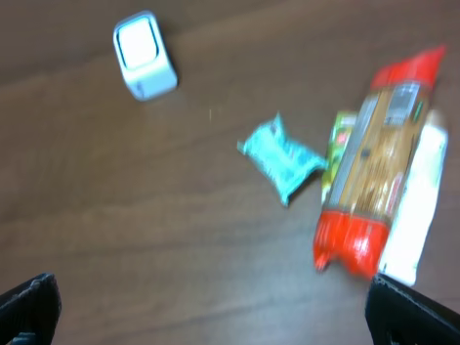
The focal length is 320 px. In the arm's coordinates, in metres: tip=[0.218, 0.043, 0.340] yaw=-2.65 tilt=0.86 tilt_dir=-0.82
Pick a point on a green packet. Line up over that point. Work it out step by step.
Green packet: at (347, 116)
Where the gripper would land: (291, 301)
Offset right in the image ≈ 0.099 m
Offset up in the image ≈ 0.236 m
Image right, in the arm's axes = (cos(yaw), sin(yaw)) = (cos(-2.65), sin(-2.65)) = (-0.882, -0.472)
Image up, in the arm's axes = (-sin(yaw), cos(yaw)) = (0.472, -0.882)
Move = offset right × image right + offset up × image up = 0.099 × (-0.882, -0.472) + 0.236 × (0.472, -0.882) = (0.024, -0.255) m
New position = tip + move = (0.218, 0.043) + (0.024, -0.255) = (0.242, -0.212) m
Length of the move = √(0.024² + (-0.255)²) = 0.256 m
Already lined up (within 0.02 m)? 0.256 ≥ 0.02, so no
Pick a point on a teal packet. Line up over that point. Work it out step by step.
Teal packet: at (284, 159)
Where the gripper would land: (291, 301)
Offset right in the image ≈ 0.008 m (as if seen from straight overhead; perspective puts the point's pixel left of the landing spot)
Offset up in the image ≈ 0.187 m
Image right, in the arm's axes = (cos(yaw), sin(yaw)) = (cos(-2.65), sin(-2.65)) = (-0.882, -0.472)
Image up, in the arm's axes = (-sin(yaw), cos(yaw)) = (0.472, -0.882)
Move = offset right × image right + offset up × image up = 0.008 × (-0.882, -0.472) + 0.187 × (0.472, -0.882) = (0.081, -0.169) m
New position = tip + move = (0.218, 0.043) + (0.081, -0.169) = (0.299, -0.126) m
Length of the move = √(0.081² + (-0.169)²) = 0.187 m
Already lined up (within 0.02 m)? 0.187 ≥ 0.02, so no
